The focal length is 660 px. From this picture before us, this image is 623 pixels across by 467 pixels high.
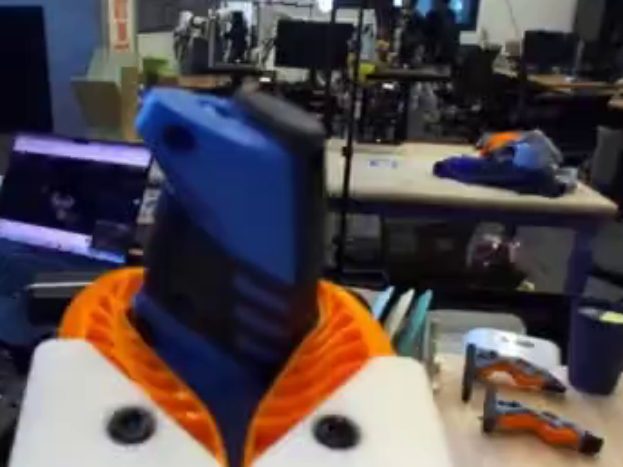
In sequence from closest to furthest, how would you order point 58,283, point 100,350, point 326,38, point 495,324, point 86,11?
1. point 100,350
2. point 58,283
3. point 495,324
4. point 86,11
5. point 326,38

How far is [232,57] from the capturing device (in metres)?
4.399

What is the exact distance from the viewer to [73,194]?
109.6 cm

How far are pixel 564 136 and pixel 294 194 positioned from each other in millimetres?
6373

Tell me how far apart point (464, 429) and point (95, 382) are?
67.8 centimetres

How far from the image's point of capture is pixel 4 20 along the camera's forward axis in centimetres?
175.2

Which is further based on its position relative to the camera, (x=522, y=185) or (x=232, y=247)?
(x=522, y=185)

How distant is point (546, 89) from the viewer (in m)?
6.118

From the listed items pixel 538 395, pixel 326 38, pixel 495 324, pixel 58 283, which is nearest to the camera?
pixel 58 283

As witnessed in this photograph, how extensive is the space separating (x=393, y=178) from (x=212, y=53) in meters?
2.331

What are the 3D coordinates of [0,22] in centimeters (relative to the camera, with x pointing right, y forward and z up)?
(-85.7, 175.3, 58.7)

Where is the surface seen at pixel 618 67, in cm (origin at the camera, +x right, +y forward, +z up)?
(261.1, 615.1, 142.5)

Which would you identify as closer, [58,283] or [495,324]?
[58,283]

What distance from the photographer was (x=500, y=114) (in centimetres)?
639.1

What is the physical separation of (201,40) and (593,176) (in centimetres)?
322.4

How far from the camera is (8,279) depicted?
99.7 centimetres

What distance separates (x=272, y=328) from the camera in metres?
0.164

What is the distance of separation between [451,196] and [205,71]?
101.11 inches

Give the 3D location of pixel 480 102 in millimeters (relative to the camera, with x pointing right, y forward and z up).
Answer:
(1520, 6349, 1197)

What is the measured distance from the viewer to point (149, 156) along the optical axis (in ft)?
3.532

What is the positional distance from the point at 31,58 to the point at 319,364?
6.192 feet

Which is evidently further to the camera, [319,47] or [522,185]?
[319,47]

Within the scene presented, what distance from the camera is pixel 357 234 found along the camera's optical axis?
327.2 centimetres
